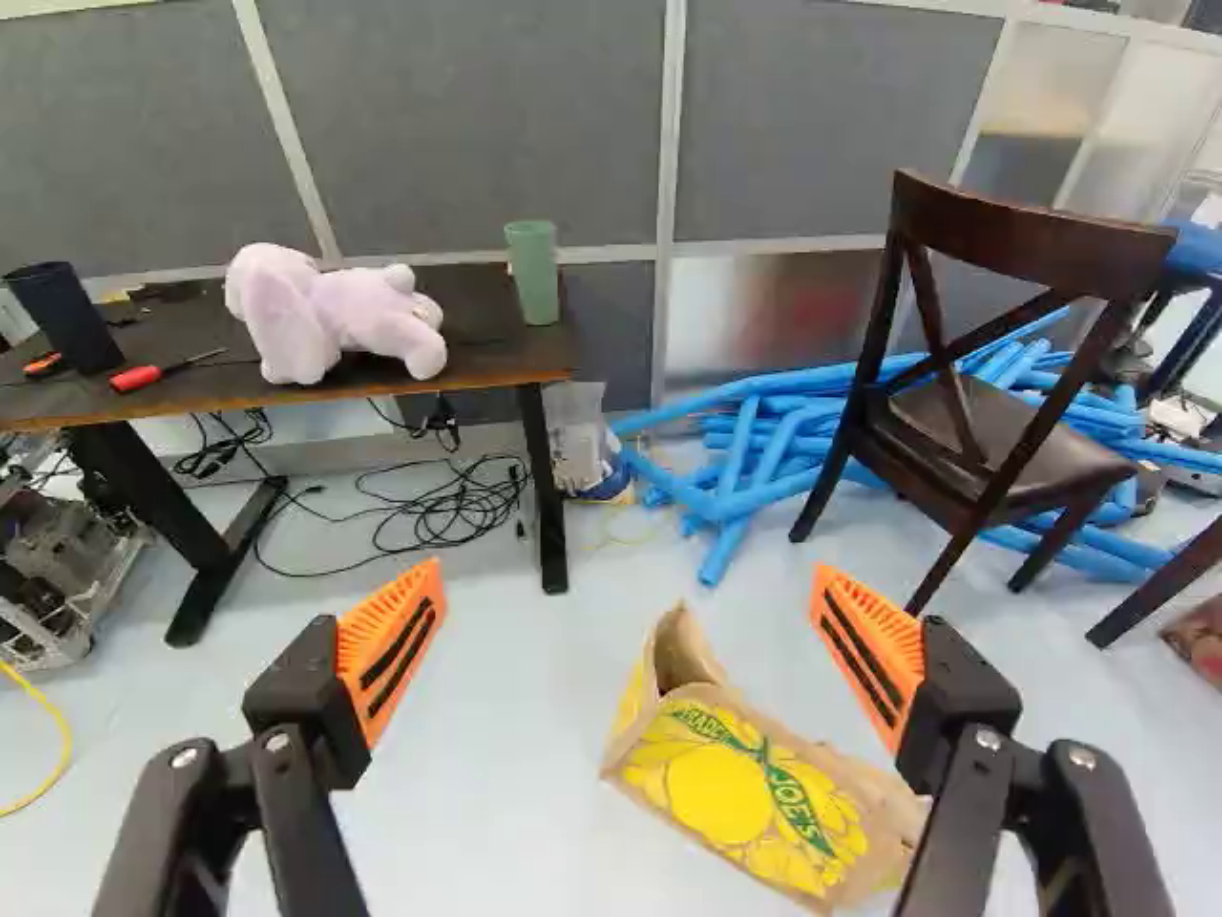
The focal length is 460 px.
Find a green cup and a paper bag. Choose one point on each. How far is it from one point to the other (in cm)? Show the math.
Green cup: at (535, 272), depth ≈ 82.3 cm
Paper bag: at (741, 789), depth ≈ 73.4 cm
Offset across the image ≈ 94.5 cm
Depth offset = 82.3 − 73.4 = 8.9 cm
Total distance = √(offset across the image² + depth offset²) = √(94.5² + 8.9²) = 94.9 cm
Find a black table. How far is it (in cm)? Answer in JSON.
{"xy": [487, 342], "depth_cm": 83.2}
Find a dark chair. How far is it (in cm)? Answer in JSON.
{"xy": [965, 413], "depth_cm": 76.1}
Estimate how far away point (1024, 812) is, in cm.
10.4
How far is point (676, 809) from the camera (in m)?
0.796
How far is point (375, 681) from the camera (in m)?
0.129
